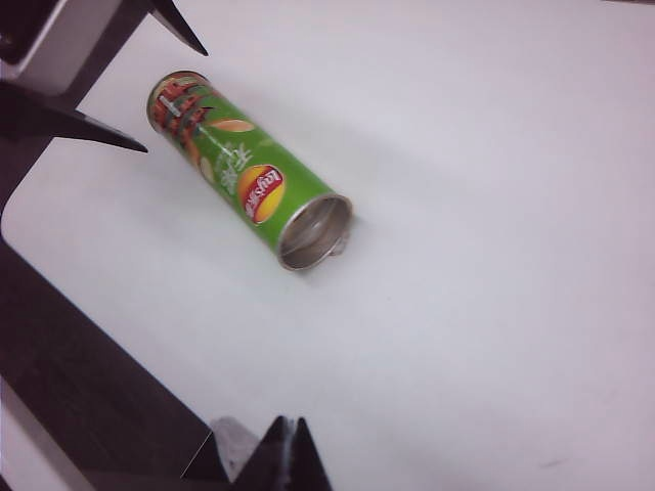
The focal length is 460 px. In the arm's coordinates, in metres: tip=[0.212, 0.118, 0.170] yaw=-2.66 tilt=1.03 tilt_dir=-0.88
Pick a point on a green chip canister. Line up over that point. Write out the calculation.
Green chip canister: at (280, 198)
Spot straight below the gripper: (436, 455)
Error right in the image ≈ -0.086 m
Error up in the image ≈ 0.158 m
Image right, in the arm's axes = (cos(yaw), sin(yaw)) = (cos(-2.66), sin(-2.66)) = (-0.886, -0.463)
Image up, in the arm's axes = (-sin(yaw), cos(yaw)) = (0.463, -0.886)
Move = error right × image right + error up × image up = -0.086 × (-0.886, -0.463) + 0.158 × (0.463, -0.886) = (0.149, -0.100) m
Goal = tip + move = (0.212, 0.118) + (0.149, -0.100) = (0.361, 0.018) m
Length of the move = √(0.149² + (-0.100)²) = 0.179 m
Lined up already (within 0.02 m)? 0.179 ≥ 0.02, so no
